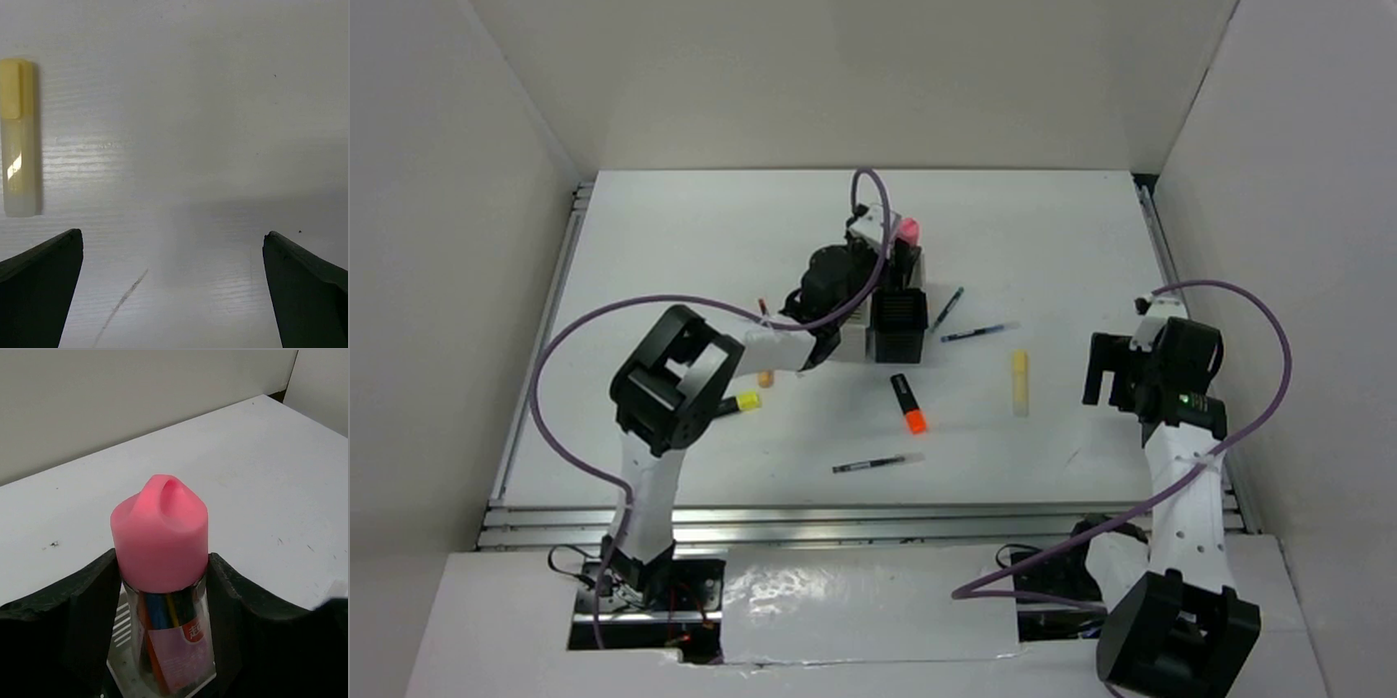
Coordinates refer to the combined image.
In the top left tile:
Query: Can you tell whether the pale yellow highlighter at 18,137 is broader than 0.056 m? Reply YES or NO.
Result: NO
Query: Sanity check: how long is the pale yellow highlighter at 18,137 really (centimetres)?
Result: 11.6 cm
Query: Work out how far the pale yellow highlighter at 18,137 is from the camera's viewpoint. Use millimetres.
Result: 240 mm
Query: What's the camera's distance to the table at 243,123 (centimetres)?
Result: 25.0 cm
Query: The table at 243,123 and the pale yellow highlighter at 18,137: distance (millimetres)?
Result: 169 mm
